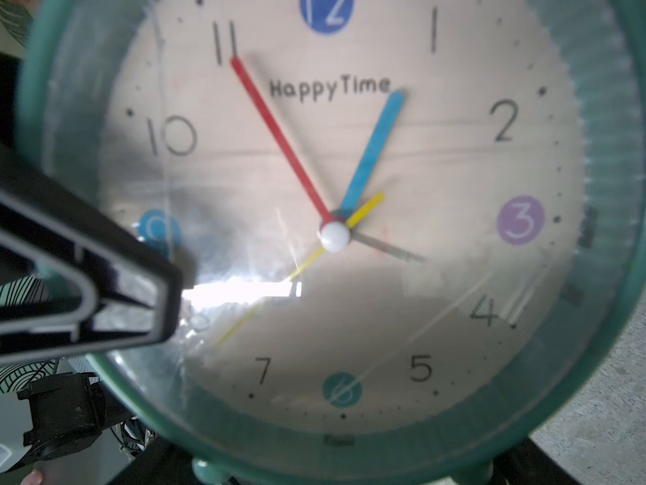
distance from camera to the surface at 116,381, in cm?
6.3 centimetres
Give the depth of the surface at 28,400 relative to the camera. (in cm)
36.1 centimetres
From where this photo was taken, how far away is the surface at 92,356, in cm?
6.5 centimetres
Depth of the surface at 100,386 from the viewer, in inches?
16.2 inches
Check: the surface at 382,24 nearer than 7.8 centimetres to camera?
yep
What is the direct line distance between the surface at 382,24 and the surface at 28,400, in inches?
21.3 inches
